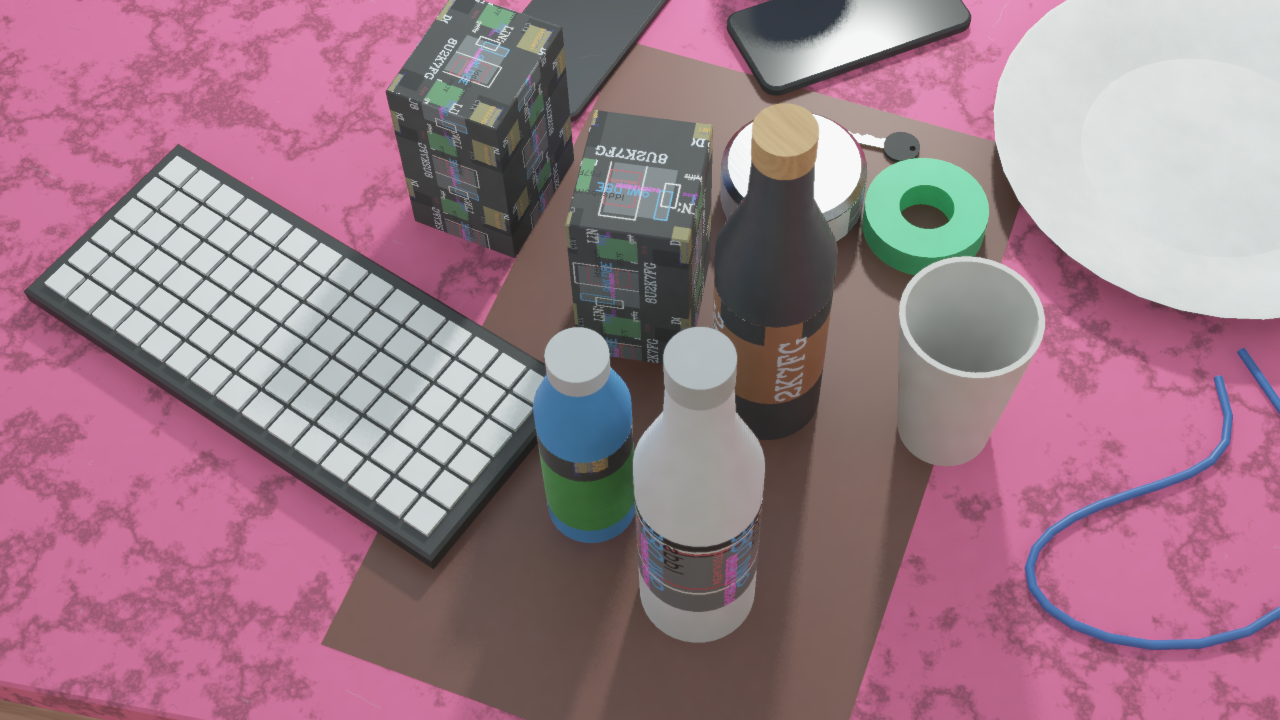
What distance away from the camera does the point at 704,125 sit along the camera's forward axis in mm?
901

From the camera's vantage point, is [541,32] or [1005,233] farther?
[1005,233]

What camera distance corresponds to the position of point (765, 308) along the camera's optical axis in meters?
0.831

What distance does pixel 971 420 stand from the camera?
877 mm

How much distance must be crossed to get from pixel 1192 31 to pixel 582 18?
0.383 meters

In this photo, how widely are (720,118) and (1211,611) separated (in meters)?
0.410

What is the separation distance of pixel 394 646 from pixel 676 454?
22.8 cm

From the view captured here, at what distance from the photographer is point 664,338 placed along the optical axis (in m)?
0.945

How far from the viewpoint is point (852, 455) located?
93.7 cm

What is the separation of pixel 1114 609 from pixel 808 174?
0.964 ft

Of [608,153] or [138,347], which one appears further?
[138,347]

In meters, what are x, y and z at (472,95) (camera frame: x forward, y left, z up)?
(0.920, 0.090, 0.141)

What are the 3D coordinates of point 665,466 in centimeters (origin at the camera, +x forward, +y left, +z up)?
(75.1, -1.1, -4.6)

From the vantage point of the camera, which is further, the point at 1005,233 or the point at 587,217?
the point at 1005,233

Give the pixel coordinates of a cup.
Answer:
[964,336]

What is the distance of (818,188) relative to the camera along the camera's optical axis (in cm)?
98.8

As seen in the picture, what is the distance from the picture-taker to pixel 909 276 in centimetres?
99.7

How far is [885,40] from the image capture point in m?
1.080
